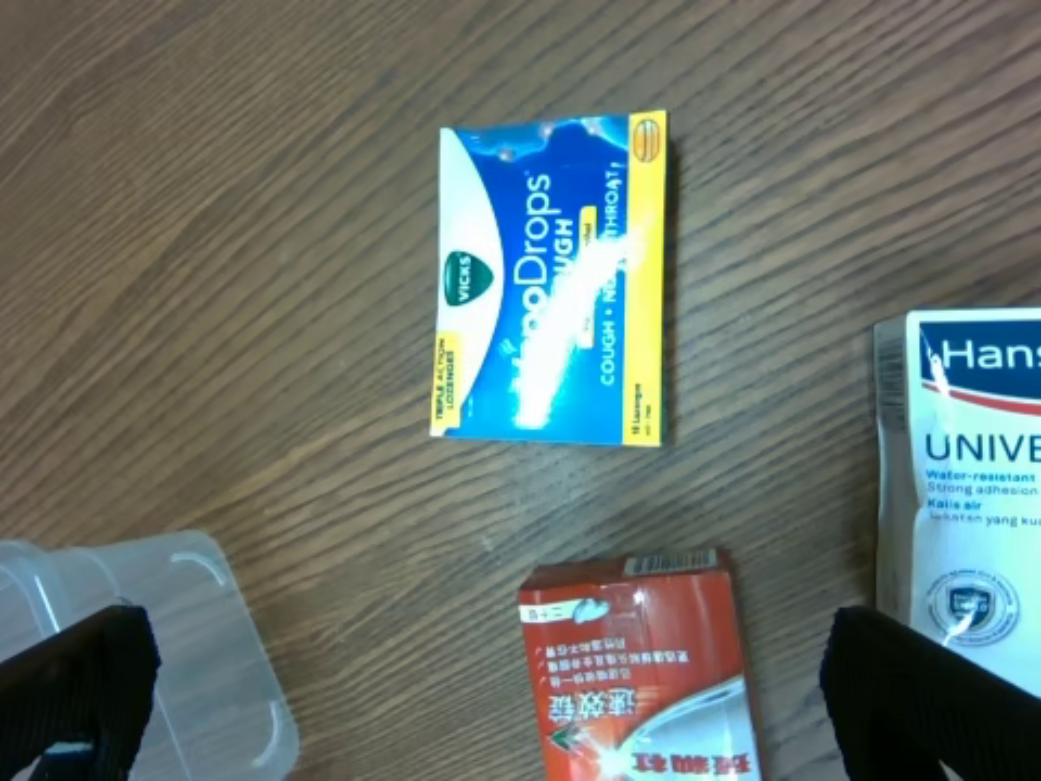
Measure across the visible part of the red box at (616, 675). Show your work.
Physical size ≈ 6.9 cm
Edge pixels: (532, 685), (746, 662)
Size in pixels = √((746 - 532)² + (685 - 662)²) = 215 px
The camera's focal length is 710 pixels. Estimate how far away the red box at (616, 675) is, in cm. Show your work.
Depth = focal length × physical size / size in pixels = 710 × 6.9 / 215 = 22.8 cm
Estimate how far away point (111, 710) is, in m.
0.086
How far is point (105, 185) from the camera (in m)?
0.340
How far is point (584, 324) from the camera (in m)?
0.237
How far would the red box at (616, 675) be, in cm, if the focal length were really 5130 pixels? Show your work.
Depth = focal length × physical size / size in pixels = 5130 × 6.9 / 215 = 164.6 cm
